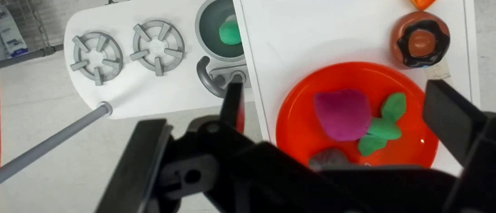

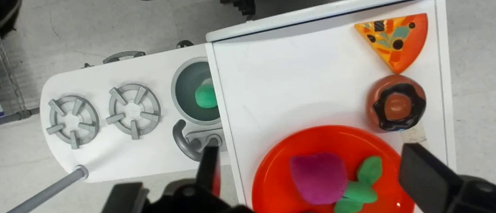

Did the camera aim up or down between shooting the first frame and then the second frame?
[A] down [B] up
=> [B] up
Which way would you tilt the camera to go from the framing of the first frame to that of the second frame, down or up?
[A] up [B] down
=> [A] up
